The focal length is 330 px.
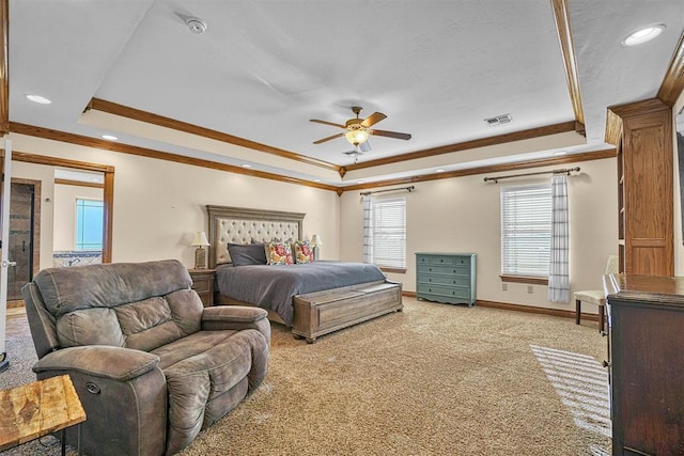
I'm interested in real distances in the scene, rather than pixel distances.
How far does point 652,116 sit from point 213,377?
4.12 meters

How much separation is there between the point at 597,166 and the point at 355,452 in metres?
5.05

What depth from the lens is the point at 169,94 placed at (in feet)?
11.3

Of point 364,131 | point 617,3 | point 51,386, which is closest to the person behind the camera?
point 51,386

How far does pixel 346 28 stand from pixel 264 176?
13.7 ft

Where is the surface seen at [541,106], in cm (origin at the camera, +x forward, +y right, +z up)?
(374, 229, 140)

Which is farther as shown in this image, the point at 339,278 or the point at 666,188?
the point at 339,278

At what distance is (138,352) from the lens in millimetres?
1702

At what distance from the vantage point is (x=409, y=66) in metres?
2.89

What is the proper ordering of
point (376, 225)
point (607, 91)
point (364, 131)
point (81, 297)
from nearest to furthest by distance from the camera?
point (81, 297), point (607, 91), point (364, 131), point (376, 225)

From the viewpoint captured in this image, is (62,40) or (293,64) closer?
(62,40)

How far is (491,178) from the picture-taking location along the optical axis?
18.2ft

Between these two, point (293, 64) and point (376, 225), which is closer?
point (293, 64)

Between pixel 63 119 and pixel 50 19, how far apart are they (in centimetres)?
208

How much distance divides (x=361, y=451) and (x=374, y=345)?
1.78 metres

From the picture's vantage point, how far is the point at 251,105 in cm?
373

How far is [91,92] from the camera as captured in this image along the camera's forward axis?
9.51 feet

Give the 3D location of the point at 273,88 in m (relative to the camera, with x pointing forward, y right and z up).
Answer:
(3.29, -0.70, 1.42)

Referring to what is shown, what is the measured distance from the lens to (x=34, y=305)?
73.2 inches

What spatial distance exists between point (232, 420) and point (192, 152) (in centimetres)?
382

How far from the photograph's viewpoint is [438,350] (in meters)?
3.41

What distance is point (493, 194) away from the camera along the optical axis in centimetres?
559

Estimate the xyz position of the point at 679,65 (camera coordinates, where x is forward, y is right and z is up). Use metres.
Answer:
(2.27, 2.35, 1.13)
